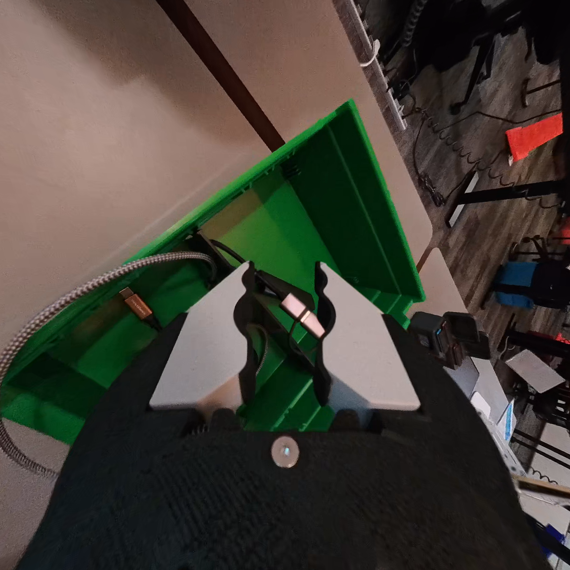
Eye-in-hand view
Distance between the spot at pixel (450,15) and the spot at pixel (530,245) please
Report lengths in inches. 121.0 inches.
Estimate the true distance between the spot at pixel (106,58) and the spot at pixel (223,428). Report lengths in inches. 10.1 inches.
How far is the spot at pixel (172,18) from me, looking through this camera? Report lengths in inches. 7.5 inches.
